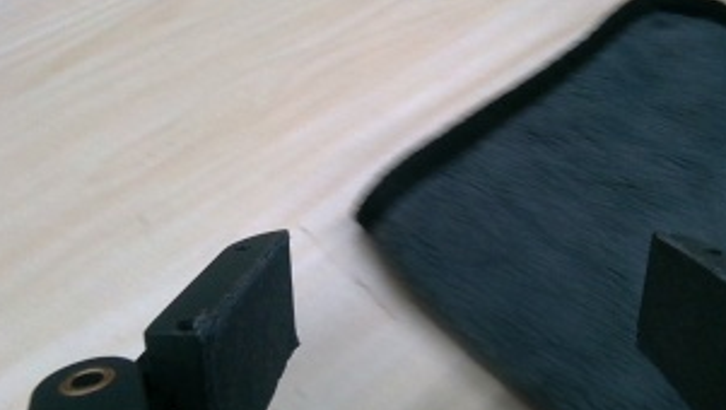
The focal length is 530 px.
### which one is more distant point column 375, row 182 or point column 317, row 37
point column 317, row 37

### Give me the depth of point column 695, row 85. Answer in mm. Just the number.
199

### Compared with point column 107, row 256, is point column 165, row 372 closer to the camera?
yes

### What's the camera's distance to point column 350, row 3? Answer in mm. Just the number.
242

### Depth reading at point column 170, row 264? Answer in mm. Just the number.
169

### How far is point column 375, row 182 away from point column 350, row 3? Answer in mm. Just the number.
103

